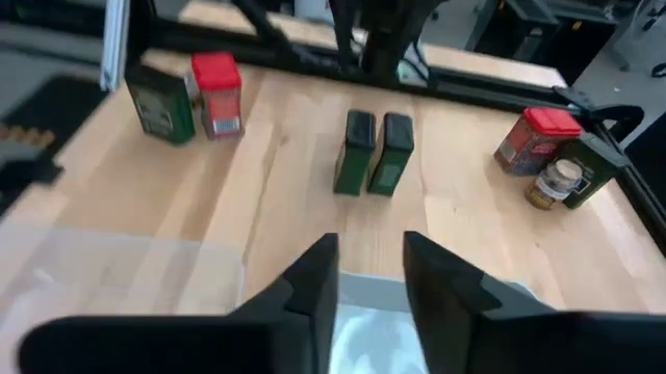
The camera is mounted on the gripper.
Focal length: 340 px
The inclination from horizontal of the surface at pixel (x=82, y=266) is 0°.
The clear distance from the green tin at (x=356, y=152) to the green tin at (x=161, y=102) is 17 cm.
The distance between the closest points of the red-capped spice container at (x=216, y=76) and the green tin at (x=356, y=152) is 12 cm.
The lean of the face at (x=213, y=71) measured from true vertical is 88°.
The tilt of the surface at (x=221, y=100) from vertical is 0°.
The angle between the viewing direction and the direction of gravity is 40°.
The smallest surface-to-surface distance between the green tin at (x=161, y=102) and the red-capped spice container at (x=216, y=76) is 1 cm.
